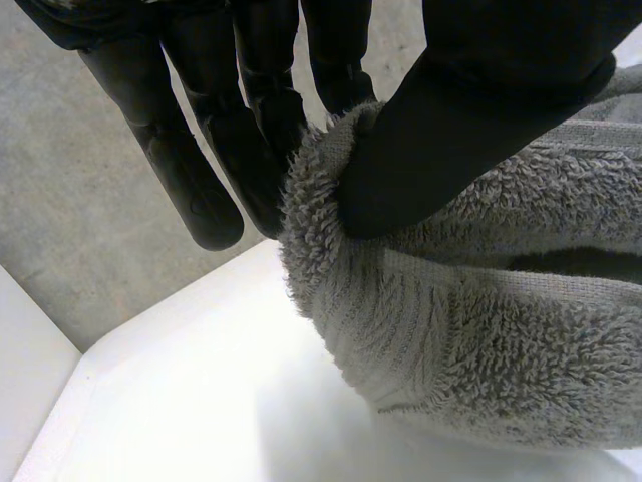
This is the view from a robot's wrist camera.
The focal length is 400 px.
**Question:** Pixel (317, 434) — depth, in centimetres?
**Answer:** approximately 24.3 centimetres

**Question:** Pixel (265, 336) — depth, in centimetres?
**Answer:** approximately 37.9 centimetres

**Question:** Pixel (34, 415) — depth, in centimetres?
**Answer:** approximately 45.6 centimetres

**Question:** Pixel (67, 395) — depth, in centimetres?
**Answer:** approximately 49.6 centimetres

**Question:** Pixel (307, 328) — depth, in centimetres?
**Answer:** approximately 35.4 centimetres

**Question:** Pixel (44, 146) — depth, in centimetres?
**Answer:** approximately 55.2 centimetres

